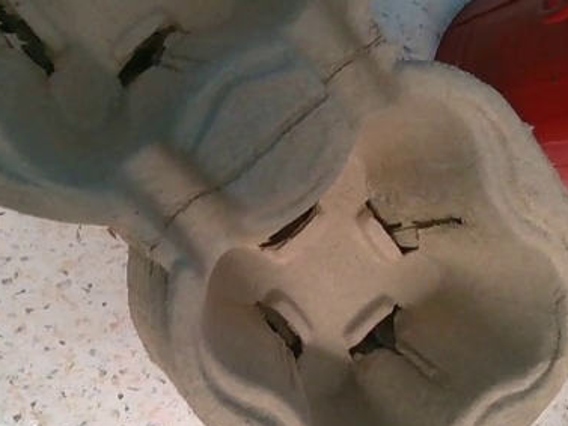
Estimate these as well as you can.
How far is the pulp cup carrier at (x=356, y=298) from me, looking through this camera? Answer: roughly 190 mm
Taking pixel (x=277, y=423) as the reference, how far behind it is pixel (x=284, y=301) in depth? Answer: roughly 42 mm
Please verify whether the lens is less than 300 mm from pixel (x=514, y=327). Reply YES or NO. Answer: YES
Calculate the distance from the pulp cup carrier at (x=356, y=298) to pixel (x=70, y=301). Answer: roughly 100 mm
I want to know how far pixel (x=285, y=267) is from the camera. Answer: roughly 182 mm
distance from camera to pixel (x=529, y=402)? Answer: roughly 160 mm
